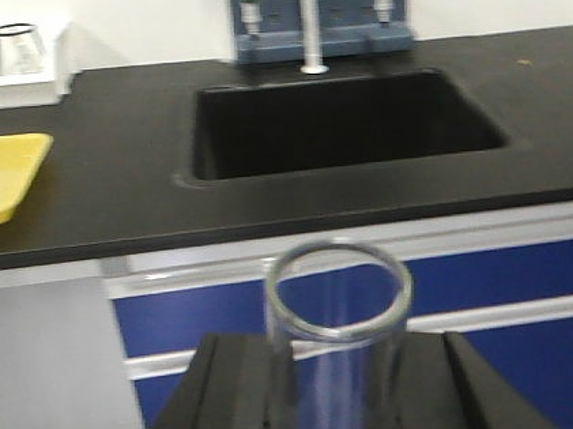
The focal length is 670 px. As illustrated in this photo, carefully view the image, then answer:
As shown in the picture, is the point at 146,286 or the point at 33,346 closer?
the point at 146,286

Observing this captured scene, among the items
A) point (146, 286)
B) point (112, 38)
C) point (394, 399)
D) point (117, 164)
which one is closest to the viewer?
point (394, 399)

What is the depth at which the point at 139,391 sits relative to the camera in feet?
3.276

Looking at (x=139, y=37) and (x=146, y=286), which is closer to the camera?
(x=146, y=286)

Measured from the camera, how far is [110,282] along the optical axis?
2.993 feet

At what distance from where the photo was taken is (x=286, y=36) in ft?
4.786

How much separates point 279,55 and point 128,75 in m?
0.322

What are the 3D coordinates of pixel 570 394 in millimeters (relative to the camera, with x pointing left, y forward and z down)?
(-485, 1135, 307)

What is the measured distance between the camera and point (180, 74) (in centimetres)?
143.0

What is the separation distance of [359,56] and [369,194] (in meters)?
0.613

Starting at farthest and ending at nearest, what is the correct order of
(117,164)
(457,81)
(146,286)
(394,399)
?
(457,81) → (117,164) → (146,286) → (394,399)

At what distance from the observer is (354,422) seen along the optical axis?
10.1 cm

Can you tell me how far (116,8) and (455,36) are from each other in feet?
2.483

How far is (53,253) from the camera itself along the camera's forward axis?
0.861 metres

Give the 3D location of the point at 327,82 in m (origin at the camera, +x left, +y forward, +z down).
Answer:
(-0.082, 1.341, -0.265)

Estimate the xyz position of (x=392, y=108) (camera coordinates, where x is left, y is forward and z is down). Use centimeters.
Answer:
(-22.0, 137.9, -22.0)

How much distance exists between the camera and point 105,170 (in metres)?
1.041

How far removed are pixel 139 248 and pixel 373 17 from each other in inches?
33.98

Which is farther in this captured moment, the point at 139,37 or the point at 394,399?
the point at 139,37

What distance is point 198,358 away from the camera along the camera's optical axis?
11.1 centimetres

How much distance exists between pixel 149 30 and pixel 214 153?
353 millimetres

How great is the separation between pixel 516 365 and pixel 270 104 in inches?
26.52

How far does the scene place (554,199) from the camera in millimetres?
911
